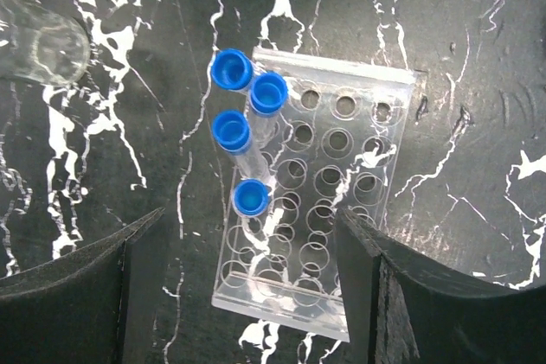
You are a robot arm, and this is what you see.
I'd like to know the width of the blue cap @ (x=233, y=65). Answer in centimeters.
1.4
